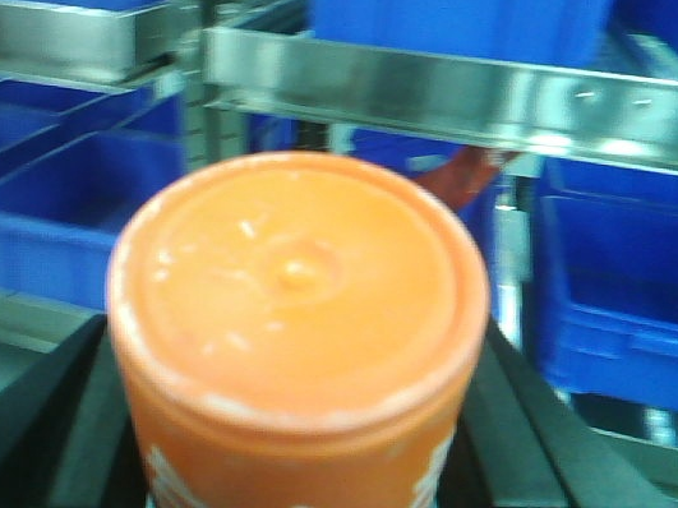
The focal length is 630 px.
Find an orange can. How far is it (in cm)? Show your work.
Location: (299, 296)
Edge pixels: (111, 329), (483, 329)
Size in the image = 483 - 111 = 372 px
Actual size ≈ 4.6 cm
Distance = focal length · actual size / size in the image = 630 · 4.6 / 372 = 7.8 cm
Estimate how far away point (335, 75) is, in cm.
75.7
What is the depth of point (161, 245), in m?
0.089
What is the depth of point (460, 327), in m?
0.079
